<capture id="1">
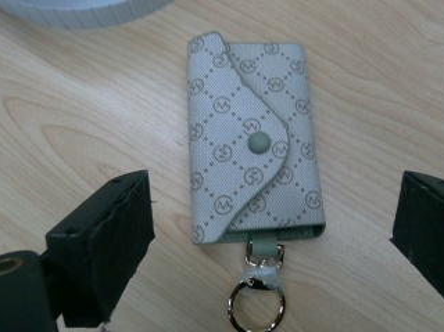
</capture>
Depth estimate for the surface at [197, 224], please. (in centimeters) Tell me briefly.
Roughly 13.5 centimeters from the viewpoint.

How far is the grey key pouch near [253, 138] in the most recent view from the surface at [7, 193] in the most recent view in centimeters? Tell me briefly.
Close to 12.9 centimeters.

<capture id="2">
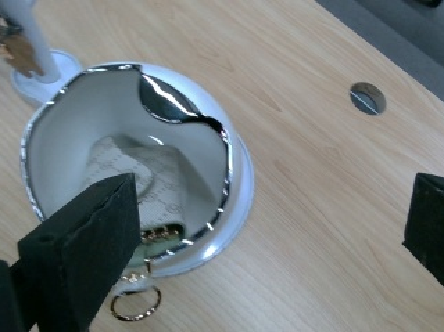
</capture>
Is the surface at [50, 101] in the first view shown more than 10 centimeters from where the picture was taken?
yes

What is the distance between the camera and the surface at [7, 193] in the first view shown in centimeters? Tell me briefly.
Approximately 16.3 centimeters.

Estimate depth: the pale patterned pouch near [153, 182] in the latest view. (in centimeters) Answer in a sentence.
It's roughly 19.6 centimeters from the lens.

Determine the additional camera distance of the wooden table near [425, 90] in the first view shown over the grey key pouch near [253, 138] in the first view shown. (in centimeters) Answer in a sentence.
That's about 3.1 centimeters.

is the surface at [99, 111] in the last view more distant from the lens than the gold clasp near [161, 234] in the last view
yes

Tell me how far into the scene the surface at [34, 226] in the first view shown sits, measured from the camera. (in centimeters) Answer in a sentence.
It's 15.8 centimeters away.

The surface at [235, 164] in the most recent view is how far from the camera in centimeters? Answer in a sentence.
The depth is 18.0 centimeters.

